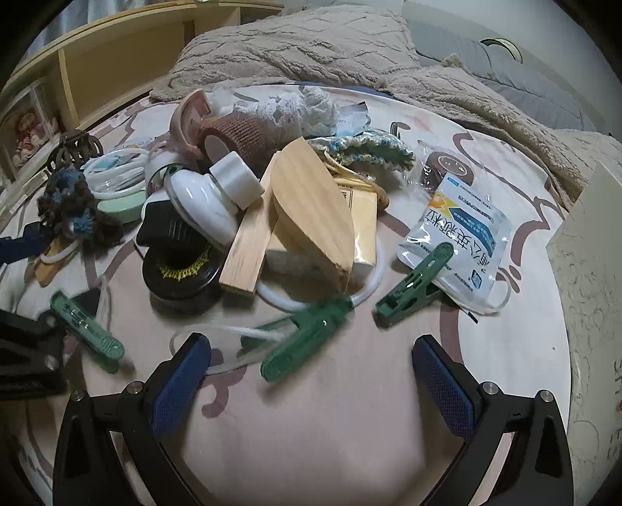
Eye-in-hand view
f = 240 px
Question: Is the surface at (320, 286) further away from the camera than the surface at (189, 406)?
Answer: yes

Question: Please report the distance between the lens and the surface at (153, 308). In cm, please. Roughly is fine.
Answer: 11

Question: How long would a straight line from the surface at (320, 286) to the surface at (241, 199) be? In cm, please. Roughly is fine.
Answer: 6

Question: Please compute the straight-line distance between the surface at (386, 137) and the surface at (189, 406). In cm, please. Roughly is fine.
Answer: 20

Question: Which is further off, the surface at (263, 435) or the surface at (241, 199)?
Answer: surface at (241, 199)

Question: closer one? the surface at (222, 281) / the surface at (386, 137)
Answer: surface at (222, 281)

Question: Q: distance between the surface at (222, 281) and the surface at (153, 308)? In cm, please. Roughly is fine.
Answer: 5

